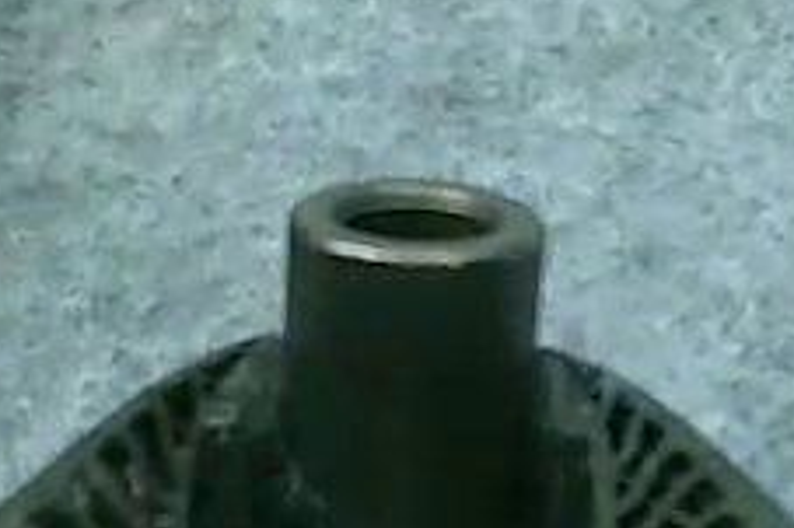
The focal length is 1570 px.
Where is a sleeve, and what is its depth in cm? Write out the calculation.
Pixel: (414, 298)
Edges: (285, 445), (543, 445)
Apparent size = 543 - 285 = 258 px
Physical size: about 1.8 cm
Depth = focal length * physical size / apparent size = 1570 * 1.8 / 258 = 11.0 cm
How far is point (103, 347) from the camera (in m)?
0.166
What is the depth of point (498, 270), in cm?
10.7
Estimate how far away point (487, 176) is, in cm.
17.3
